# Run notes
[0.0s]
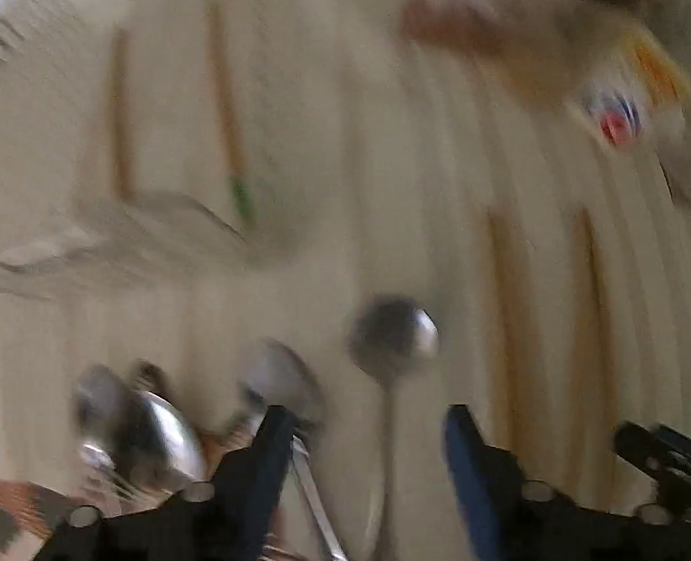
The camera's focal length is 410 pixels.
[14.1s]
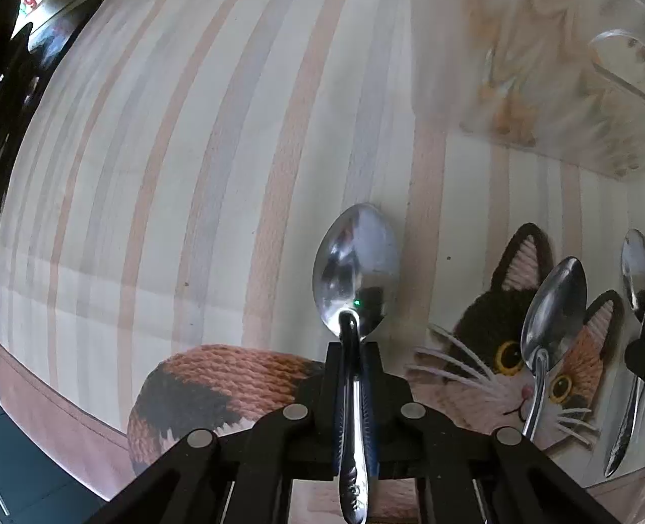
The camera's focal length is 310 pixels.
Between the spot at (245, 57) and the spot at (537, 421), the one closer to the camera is the spot at (537, 421).
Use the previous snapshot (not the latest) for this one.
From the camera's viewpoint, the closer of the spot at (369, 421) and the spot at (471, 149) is the spot at (369, 421).
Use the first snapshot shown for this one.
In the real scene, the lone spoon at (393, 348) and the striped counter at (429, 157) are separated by 10.9cm, point to point.
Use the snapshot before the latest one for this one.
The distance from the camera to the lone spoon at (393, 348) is 19.5cm.
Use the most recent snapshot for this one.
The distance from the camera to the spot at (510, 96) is 12.5cm.
